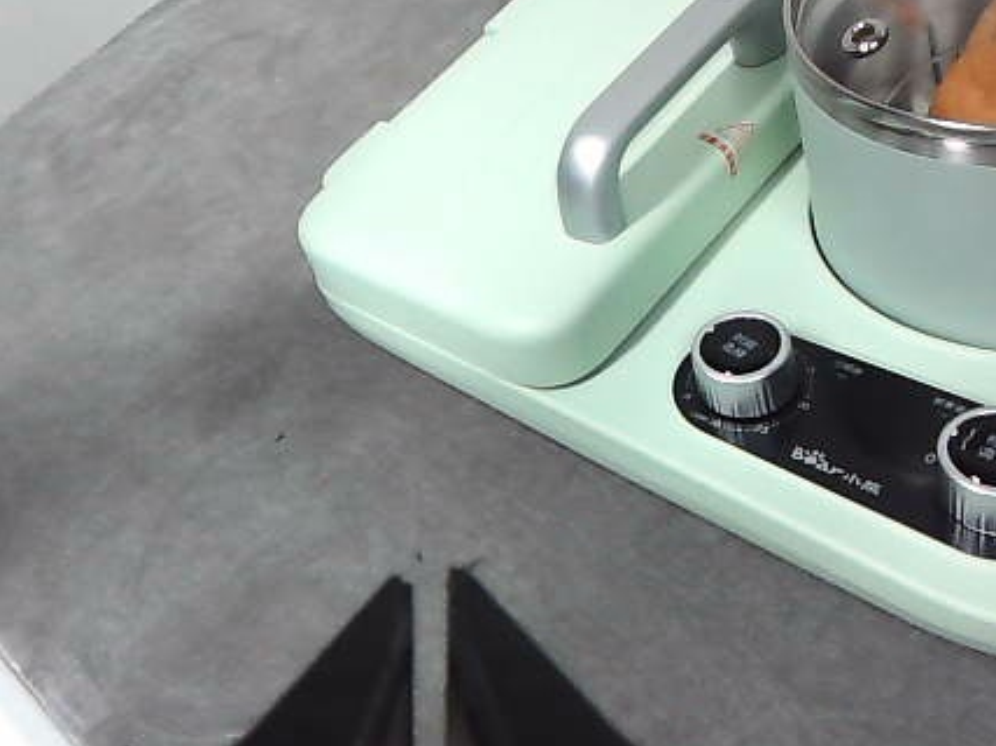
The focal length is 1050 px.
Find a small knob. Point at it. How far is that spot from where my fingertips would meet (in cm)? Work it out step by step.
Where the fingertips would meet: at (433, 610), depth ~ 12.3 cm
Small knob: at (745, 362), depth ~ 35.4 cm
Ahead = object depth - fingertip depth = 35.4 - 12.3 = 23.1 cm
Right of the fingertips ~ 10.7 cm
Down from the fingertips ~ -2.8 cm
Total distance = sqrt(ahead**2 + right**2 + down**2) = sqrt(23.1**2 + 10.7**2 + (-2.8)**2) = 25.6 cm
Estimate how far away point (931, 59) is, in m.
0.329
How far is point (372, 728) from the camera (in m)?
0.087
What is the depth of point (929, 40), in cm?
33.2
